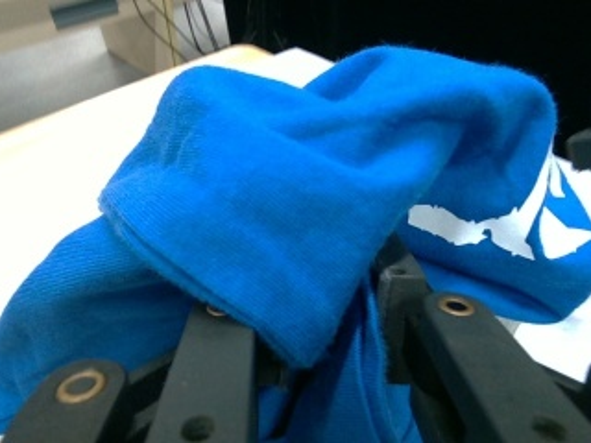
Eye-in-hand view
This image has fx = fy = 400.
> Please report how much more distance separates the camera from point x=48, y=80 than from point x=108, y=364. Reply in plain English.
58.5 in, approximately.
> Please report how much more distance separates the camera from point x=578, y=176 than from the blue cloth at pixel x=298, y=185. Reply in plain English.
10.0 in, approximately.
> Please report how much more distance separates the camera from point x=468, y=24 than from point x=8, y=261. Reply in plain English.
26.8 in, approximately.
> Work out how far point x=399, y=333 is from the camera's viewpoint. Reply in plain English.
Depth: 3.2 in.
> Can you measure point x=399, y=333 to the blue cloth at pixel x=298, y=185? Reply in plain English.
Close to 1.4 in.
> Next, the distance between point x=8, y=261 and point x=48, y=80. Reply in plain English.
approx 64.4 in
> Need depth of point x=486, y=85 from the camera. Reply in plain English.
Its depth is about 3.2 in.
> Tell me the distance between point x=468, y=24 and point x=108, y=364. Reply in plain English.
~42.4 in
